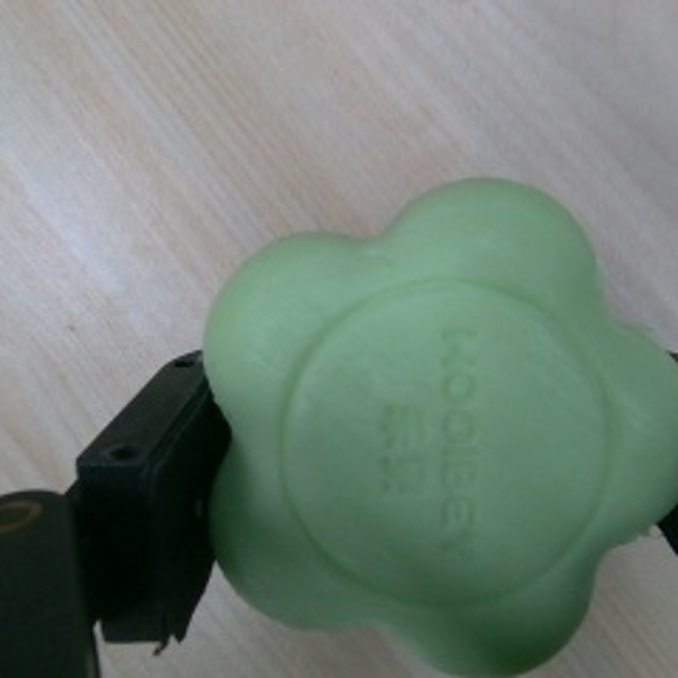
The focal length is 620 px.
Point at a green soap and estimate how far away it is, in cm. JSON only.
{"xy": [464, 422], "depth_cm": 6.8}
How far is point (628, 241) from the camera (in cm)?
14.1
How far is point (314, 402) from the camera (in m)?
0.07
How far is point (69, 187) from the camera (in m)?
0.14
